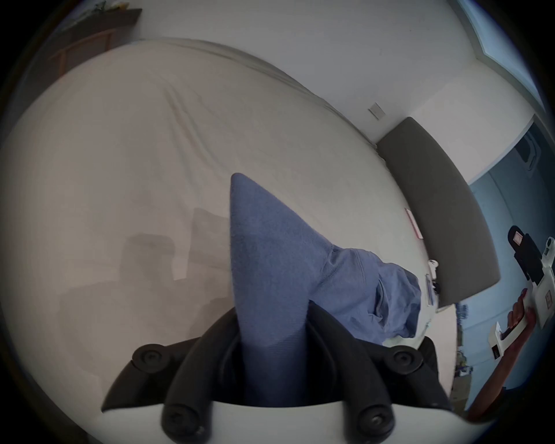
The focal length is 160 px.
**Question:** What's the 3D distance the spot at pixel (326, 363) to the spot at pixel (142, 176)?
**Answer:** 18.9 centimetres

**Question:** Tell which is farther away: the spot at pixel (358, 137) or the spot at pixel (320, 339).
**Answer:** The spot at pixel (358, 137)

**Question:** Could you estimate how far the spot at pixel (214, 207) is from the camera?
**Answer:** 14.8 centimetres

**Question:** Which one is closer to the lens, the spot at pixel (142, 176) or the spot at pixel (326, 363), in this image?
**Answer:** The spot at pixel (326, 363)

